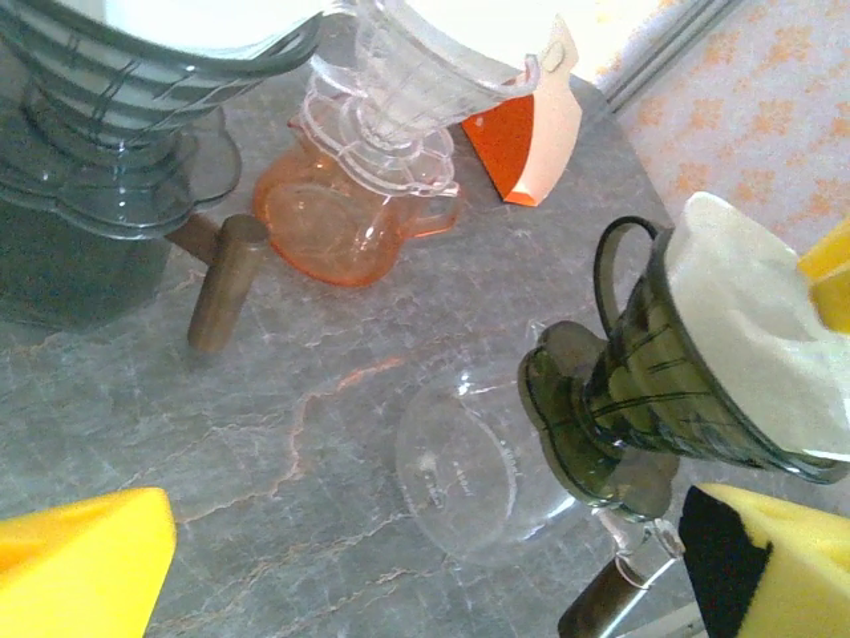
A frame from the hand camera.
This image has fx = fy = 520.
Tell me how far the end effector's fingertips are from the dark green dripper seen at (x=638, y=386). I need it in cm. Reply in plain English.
Roughly 12.3 centimetres.
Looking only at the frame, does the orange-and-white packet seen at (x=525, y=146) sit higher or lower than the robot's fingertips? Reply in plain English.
The orange-and-white packet seen at (x=525, y=146) is higher in the frame.
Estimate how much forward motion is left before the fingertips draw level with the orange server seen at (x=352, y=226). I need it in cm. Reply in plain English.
Close to 23.9 centimetres.
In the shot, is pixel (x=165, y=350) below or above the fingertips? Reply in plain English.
Pixel (x=165, y=350) appears above the fingertips in the shot.
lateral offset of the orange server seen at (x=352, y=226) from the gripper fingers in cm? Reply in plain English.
My estimate is 4.4 centimetres left.
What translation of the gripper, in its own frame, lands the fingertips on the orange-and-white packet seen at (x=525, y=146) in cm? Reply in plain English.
You'd move 9.0 centimetres right, 0.7 centimetres up and 43.0 centimetres forward.
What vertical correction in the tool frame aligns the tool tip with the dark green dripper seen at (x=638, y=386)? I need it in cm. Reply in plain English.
For the arm to point straight at the dark green dripper seen at (x=638, y=386), its up/down shift in the gripper's own frame is 3.1 centimetres down.
